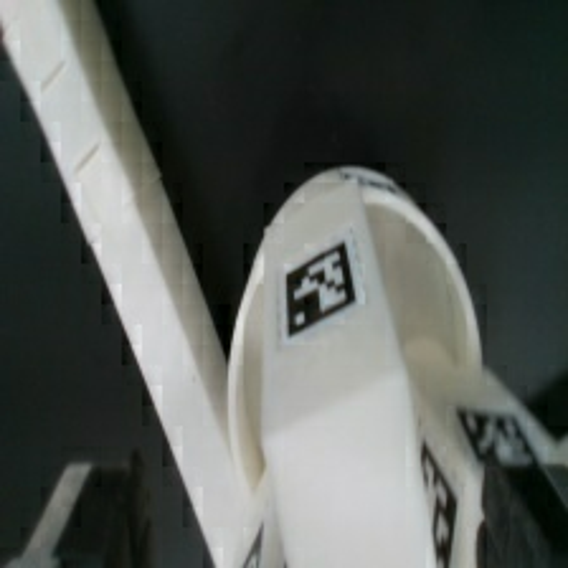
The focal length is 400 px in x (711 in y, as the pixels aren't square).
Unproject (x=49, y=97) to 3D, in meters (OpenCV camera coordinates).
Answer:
(-0.087, -0.037, 0.146)

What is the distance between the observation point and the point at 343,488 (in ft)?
0.312

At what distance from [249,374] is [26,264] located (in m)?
0.114

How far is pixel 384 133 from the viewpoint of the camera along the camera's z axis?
0.174m

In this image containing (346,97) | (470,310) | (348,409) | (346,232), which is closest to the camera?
(348,409)

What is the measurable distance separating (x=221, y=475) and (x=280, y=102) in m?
0.093

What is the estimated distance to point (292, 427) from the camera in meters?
0.093

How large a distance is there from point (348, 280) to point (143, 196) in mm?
90

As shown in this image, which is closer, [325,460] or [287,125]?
[325,460]

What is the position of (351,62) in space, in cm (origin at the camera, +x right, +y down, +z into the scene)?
(2.7, -5.2, 17.0)

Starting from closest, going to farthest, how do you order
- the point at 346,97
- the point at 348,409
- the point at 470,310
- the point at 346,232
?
the point at 348,409, the point at 346,232, the point at 470,310, the point at 346,97

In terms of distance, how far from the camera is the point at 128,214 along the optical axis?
152mm

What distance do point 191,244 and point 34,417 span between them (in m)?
0.098

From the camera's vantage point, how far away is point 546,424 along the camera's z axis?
19.1cm

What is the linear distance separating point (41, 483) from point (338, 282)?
0.596 feet

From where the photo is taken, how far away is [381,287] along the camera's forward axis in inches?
4.19

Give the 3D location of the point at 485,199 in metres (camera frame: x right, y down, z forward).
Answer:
(0.086, -0.020, 0.176)

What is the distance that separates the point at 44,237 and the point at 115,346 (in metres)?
0.043

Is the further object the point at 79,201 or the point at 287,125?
the point at 287,125

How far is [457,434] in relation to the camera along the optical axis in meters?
0.125

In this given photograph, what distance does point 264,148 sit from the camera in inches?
6.98

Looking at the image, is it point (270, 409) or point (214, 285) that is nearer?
point (270, 409)

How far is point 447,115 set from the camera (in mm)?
171
